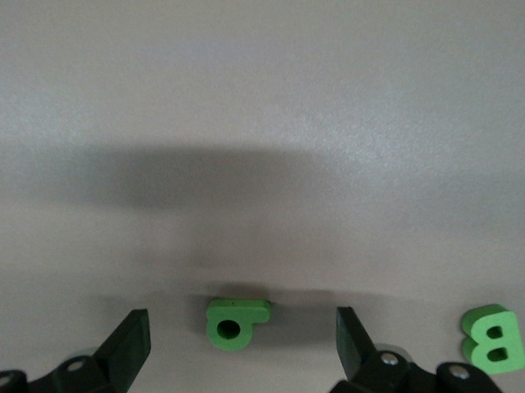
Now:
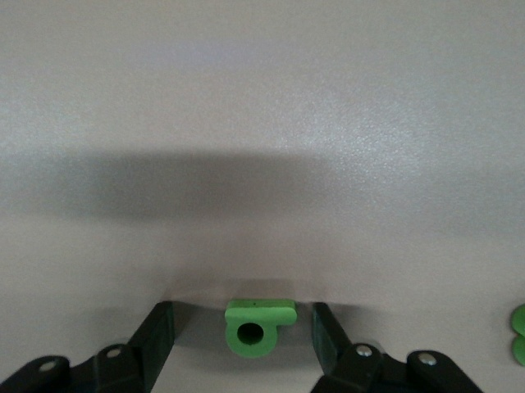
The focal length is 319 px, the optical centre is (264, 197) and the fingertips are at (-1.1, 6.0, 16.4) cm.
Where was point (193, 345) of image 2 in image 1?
[180, 329]
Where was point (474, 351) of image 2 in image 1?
[428, 350]
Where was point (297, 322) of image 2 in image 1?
[271, 321]
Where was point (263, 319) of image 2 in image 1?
[240, 317]
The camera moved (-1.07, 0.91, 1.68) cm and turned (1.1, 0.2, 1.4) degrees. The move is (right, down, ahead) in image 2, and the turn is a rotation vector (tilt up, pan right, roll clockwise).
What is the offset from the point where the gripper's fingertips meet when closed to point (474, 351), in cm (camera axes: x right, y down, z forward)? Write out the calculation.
In image 1: (428, 350)
Lens distortion: small
Corrected for the turn = (428, 350) rotated by (-1.1, -0.2, -1.4) degrees = (432, 353)
Disparity in x = 432 - 474 = -42 px
Pixels from centre = 432 - 264 = 168 px
Depth = (focal length * move right - pixels from centre * move ahead) / disparity = (319 * (-1.07) - 168 * 1.68) / (-42) = (-341.33 - 282.24) / (-42) = -623.57 / (-42) = 14.8 cm
Right of the camera ~ 9.9 cm
Down from the camera ~ 7.3 cm
From the fingertips = (right, down, depth) - fingertips = (9.9, 7.3, 14.8) - (-1.1, 6.0, 16.4) = (11.0, 1.3, -1.6) cm
Between the fingers? no
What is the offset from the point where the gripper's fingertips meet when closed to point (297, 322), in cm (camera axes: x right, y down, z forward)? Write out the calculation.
In image 1: (271, 321)
Lens distortion: small
Corrected for the turn = (271, 321) rotated by (-1.1, -0.2, -1.4) degrees = (273, 328)
Disparity in x = 273 - 297 = -24 px
Pixels from centre = 273 - 264 = 9 px
Depth = (focal length * move right - pixels from centre * move ahead) / disparity = (319 * (-1.07) - 9 * 1.68) / (-24) = (-341.33 - 15.12) / (-24) = -356.45 / (-24) = 14.9 cm
Right of the camera = (x - centre x) * depth / focal length = (297 - 264) * 14.9 / 319 = 1.5 cm
Down from the camera = (y - centre y) * depth / focal length = (322 - 197) * 14.9 / 319 = 5.8 cm
From the fingertips = (right, down, depth) - fingertips = (1.5, 5.8, 14.9) - (-1.1, 6.0, 16.4) = (2.6, -0.2, -1.5) cm
Between the fingers? maybe
